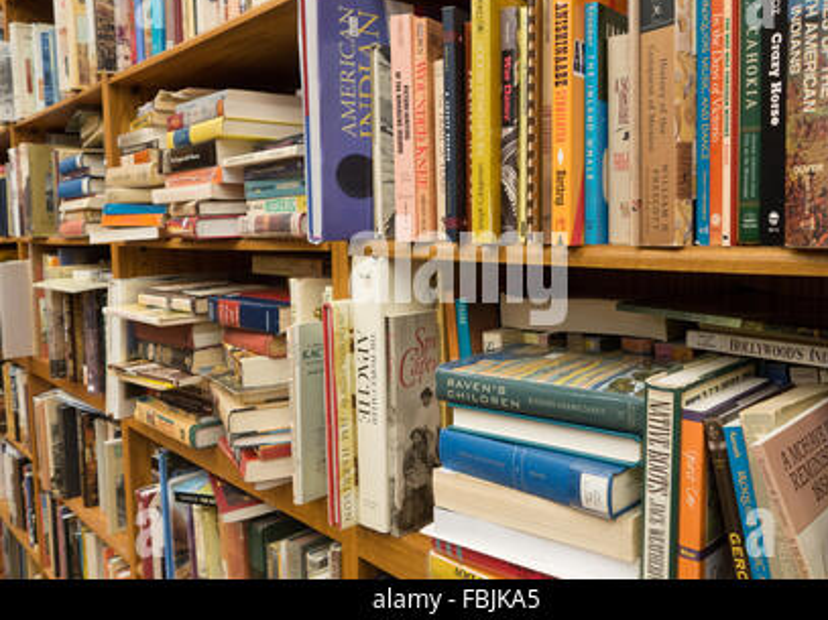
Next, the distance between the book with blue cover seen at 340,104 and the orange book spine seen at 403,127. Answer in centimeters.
They're about 8.7cm apart.
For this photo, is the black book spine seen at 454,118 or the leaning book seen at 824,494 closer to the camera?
Going with the leaning book.
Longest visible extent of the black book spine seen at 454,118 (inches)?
I'd say 9.8in.
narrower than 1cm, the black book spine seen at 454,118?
No.
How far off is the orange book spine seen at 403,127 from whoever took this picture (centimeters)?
About 93.7cm.
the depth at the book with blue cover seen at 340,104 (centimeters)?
I'd estimate 96.7cm.
